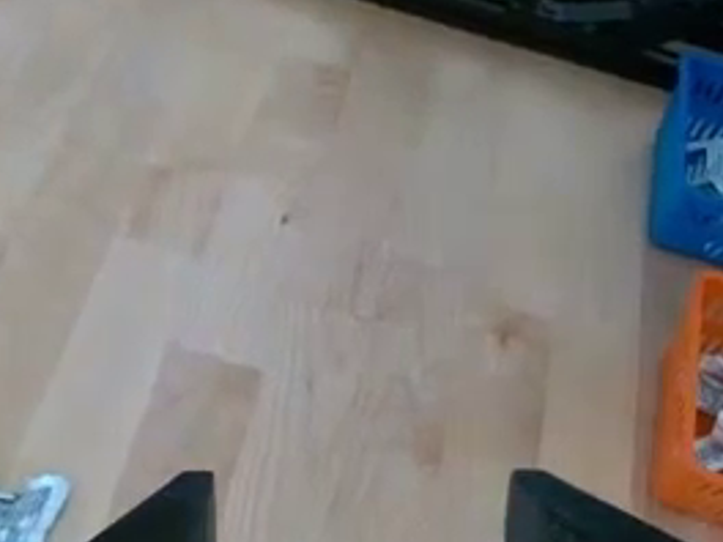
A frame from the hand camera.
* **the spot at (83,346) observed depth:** 0.41 meters.
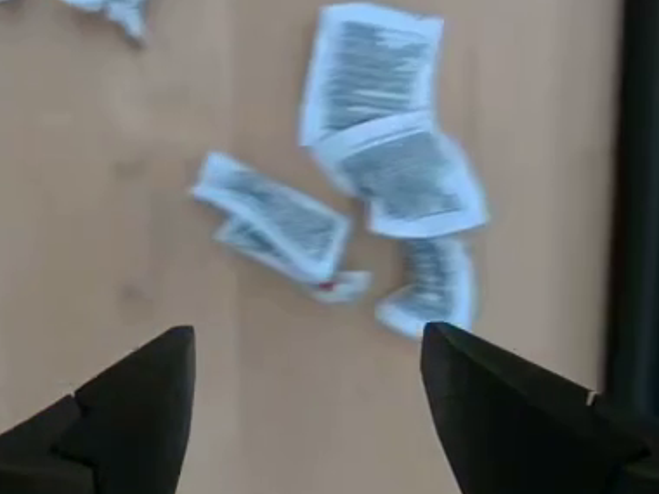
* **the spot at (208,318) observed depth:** 0.22 meters.
